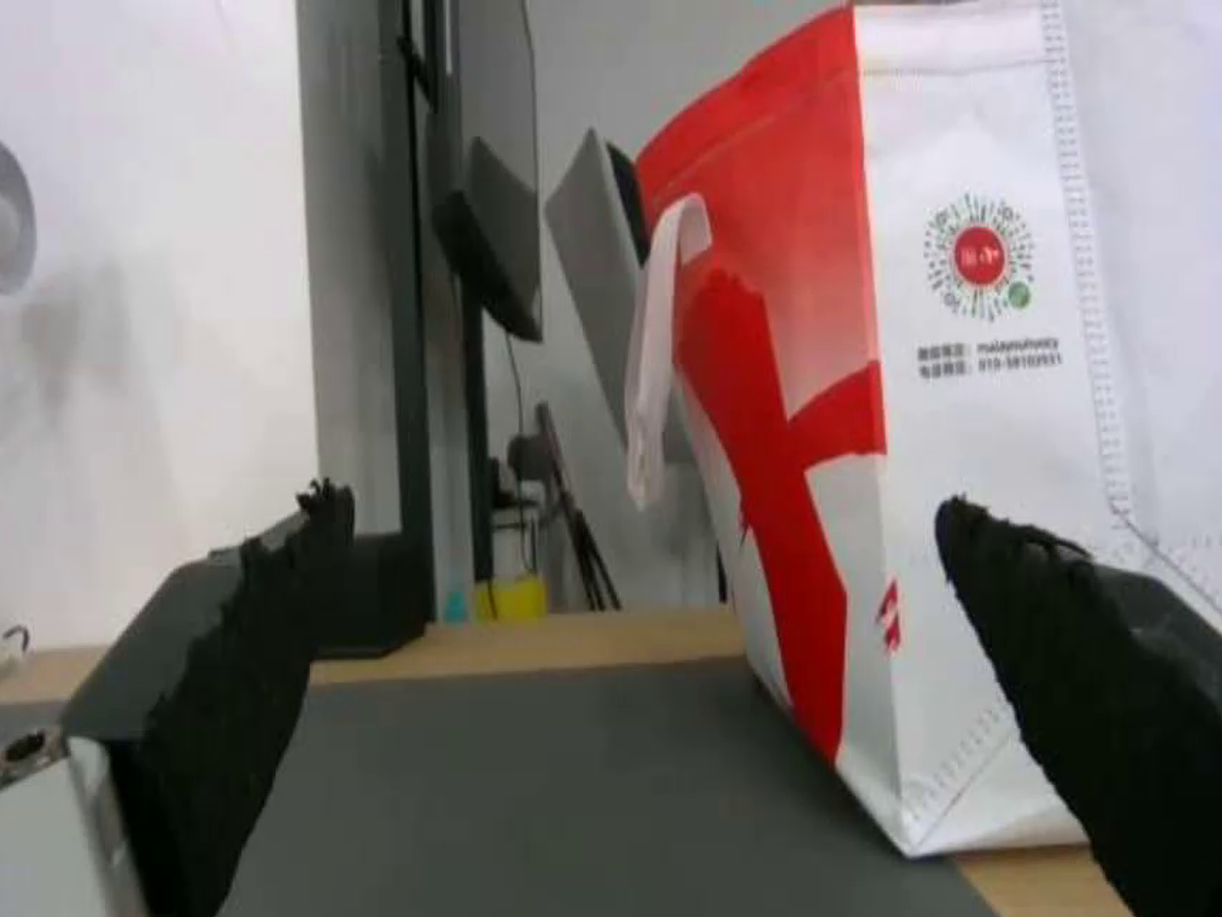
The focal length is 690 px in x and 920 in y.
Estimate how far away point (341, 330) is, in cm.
96.6
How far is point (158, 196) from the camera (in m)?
0.890
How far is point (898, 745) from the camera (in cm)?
28.4
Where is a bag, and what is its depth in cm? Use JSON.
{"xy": [874, 300], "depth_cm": 29.5}
